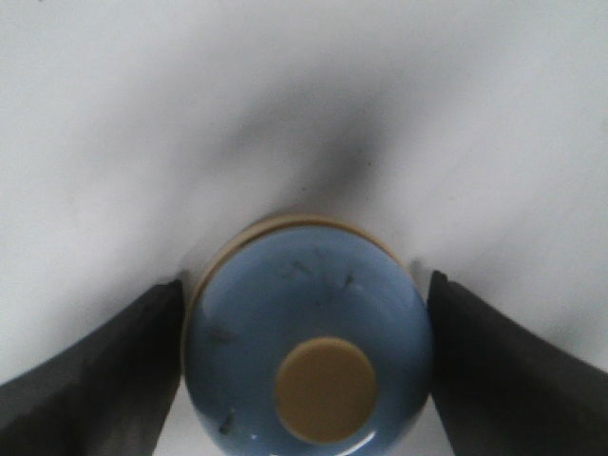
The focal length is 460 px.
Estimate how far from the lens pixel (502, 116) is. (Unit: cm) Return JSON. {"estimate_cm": 13.1}
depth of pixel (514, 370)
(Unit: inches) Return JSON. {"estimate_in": 3.1}
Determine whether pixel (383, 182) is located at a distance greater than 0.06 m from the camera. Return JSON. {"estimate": true}
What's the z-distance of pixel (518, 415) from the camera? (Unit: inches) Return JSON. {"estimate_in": 3.1}
